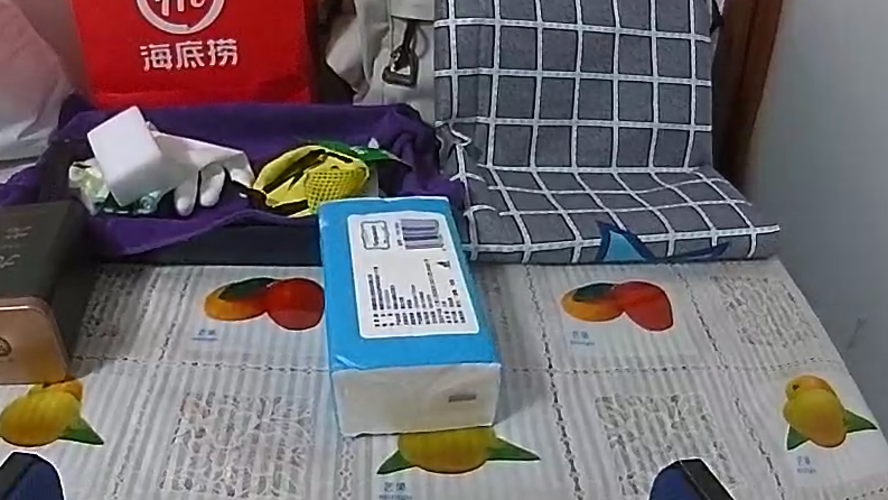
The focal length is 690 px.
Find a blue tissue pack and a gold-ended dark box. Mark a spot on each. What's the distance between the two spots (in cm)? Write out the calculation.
Blue tissue pack: pixel (408, 332), depth ≈ 36.5 cm
Gold-ended dark box: pixel (9, 316), depth ≈ 37.7 cm
Offset across the image ≈ 23.6 cm
Depth offset = 37.7 - 36.5 = 1.2 cm
Straight-line distance = √(offset across the image² + depth offset²) = √(23.6² + 1.2²) = 23.6 cm
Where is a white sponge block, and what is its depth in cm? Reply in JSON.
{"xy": [133, 165], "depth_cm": 51.1}
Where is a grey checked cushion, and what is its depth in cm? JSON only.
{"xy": [576, 54], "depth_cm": 57.3}
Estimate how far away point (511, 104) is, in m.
0.58
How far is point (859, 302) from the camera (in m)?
0.55
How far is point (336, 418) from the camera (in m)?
0.39
